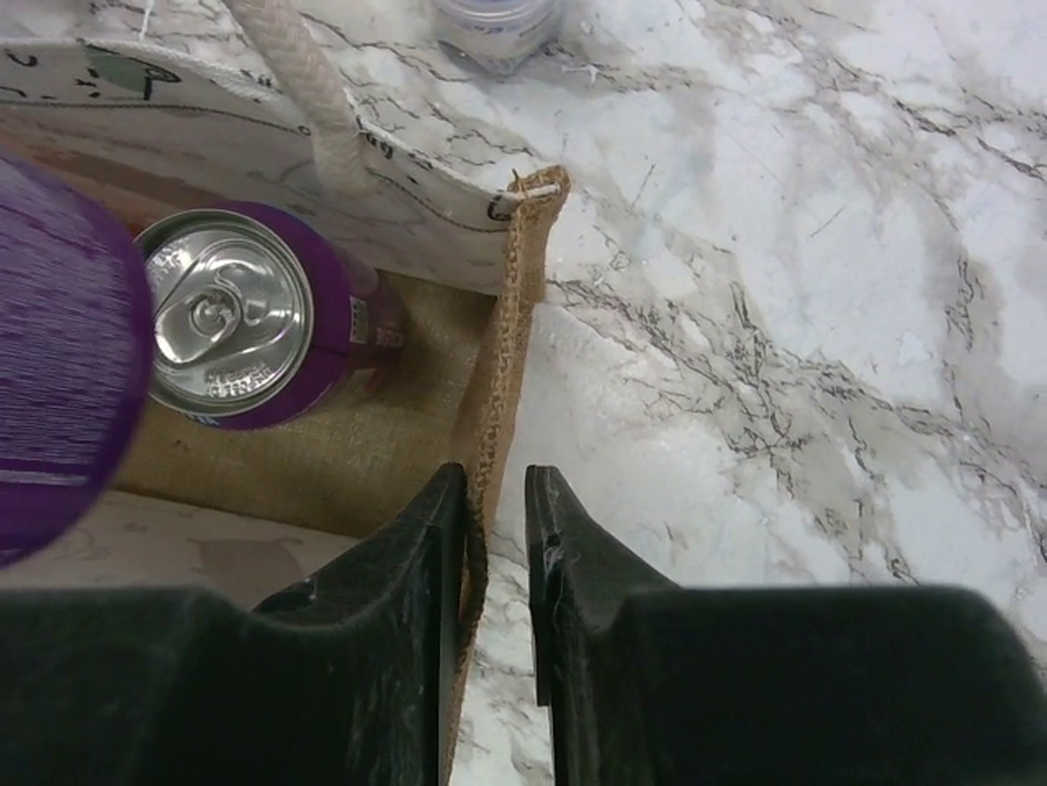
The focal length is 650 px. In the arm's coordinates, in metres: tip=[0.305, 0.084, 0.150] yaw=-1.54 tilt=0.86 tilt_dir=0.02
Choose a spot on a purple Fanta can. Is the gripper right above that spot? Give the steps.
Purple Fanta can: at (74, 287)
Spot straight below the gripper: (502, 432)
Offset right in the picture: about -0.058 m
Offset up in the picture: about 0.035 m
Picture right, in the arm's axes = (cos(yaw), sin(yaw)) = (cos(-1.54), sin(-1.54)) = (0.031, -1.000)
Picture up, in the arm's axes = (-sin(yaw), cos(yaw)) = (1.000, 0.031)
Move = offset right * picture right + offset up * picture up = -0.058 * (0.031, -1.000) + 0.035 * (1.000, 0.031) = (0.033, 0.059) m
New position = tip + move = (0.305, 0.084) + (0.033, 0.059) = (0.338, 0.143) m
Distance to move = sqrt(0.033^2 + 0.059^2) = 0.068 m
Lined up (within 0.02 m)? 0.068 >= 0.02, so no
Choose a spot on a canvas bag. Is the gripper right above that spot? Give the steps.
Canvas bag: at (161, 131)
Spot straight below the gripper: (502, 432)
Offset right in the picture: about -0.087 m
Offset up in the picture: about 0.087 m
Picture right, in the arm's axes = (cos(yaw), sin(yaw)) = (cos(-1.54), sin(-1.54)) = (0.031, -1.000)
Picture up, in the arm's axes = (-sin(yaw), cos(yaw)) = (1.000, 0.031)
Move = offset right * picture right + offset up * picture up = -0.087 * (0.031, -1.000) + 0.087 * (1.000, 0.031) = (0.084, 0.090) m
New position = tip + move = (0.305, 0.084) + (0.084, 0.090) = (0.389, 0.174) m
Distance to move = sqrt(0.084^2 + 0.090^2) = 0.123 m
Lined up (within 0.02 m)? 0.123 >= 0.02, so no
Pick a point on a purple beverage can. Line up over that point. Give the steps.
Purple beverage can: at (270, 320)
Spot straight below the gripper: (502, 432)
Offset right in the picture: about -0.060 m
Offset up in the picture: about 0.038 m
Picture right, in the arm's axes = (cos(yaw), sin(yaw)) = (cos(-1.54), sin(-1.54)) = (0.031, -1.000)
Picture up, in the arm's axes = (-sin(yaw), cos(yaw)) = (1.000, 0.031)
Move = offset right * picture right + offset up * picture up = -0.060 * (0.031, -1.000) + 0.038 * (1.000, 0.031) = (0.036, 0.061) m
New position = tip + move = (0.305, 0.084) + (0.036, 0.061) = (0.341, 0.145) m
Distance to move = sqrt(0.036^2 + 0.061^2) = 0.071 m
Lined up already (within 0.02 m)? 0.071 >= 0.02, so no
